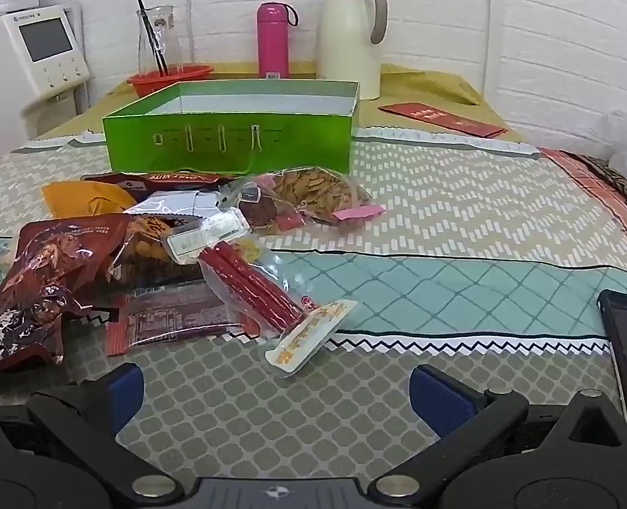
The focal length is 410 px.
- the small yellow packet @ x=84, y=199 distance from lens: 11 in
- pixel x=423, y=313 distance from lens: 10 in
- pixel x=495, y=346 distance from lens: 9 in
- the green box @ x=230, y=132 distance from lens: 16 in
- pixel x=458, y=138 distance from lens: 22 in
